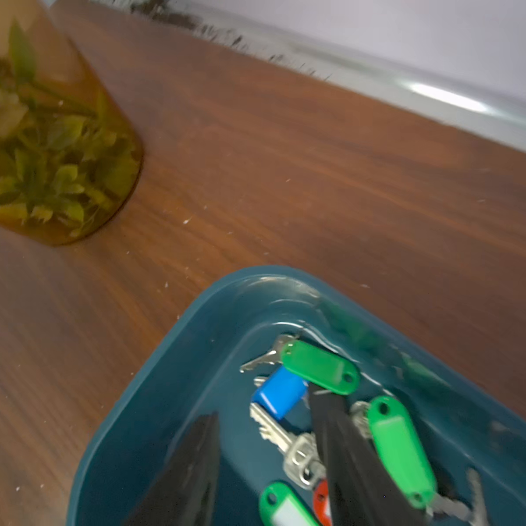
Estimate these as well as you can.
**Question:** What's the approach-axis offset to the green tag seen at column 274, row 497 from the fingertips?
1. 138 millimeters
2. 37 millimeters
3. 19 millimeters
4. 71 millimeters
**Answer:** 2.

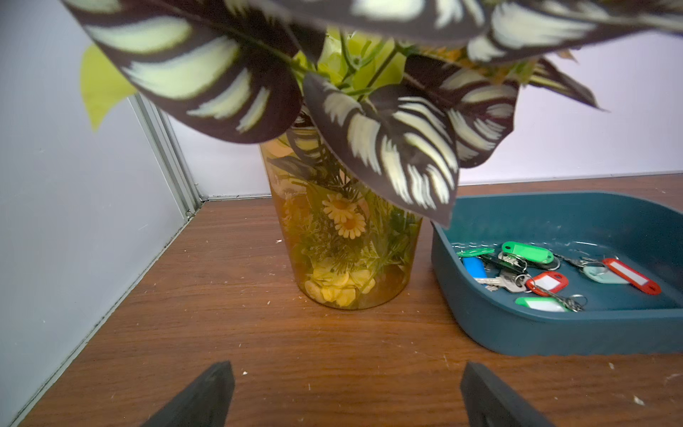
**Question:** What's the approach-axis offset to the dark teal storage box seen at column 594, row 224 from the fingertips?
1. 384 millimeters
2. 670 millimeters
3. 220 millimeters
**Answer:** 3.

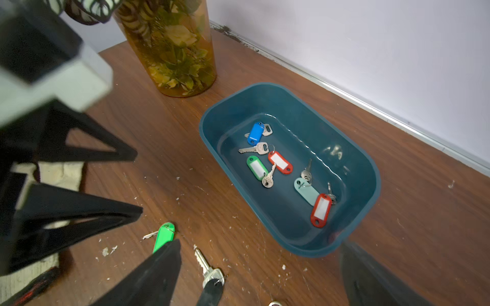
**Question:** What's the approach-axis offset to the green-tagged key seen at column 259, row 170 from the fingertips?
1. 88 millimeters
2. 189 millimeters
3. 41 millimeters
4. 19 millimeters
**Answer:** 2.

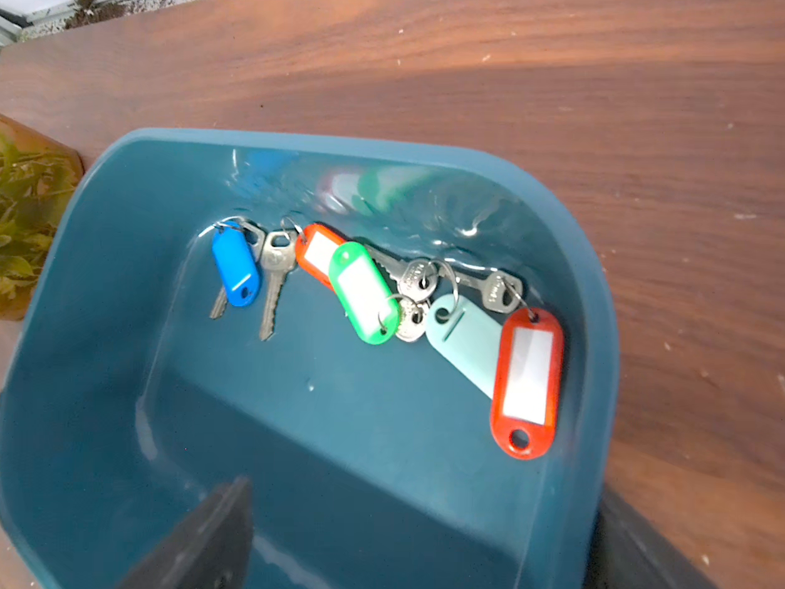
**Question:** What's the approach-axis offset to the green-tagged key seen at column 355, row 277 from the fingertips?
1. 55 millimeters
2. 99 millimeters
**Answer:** 2.

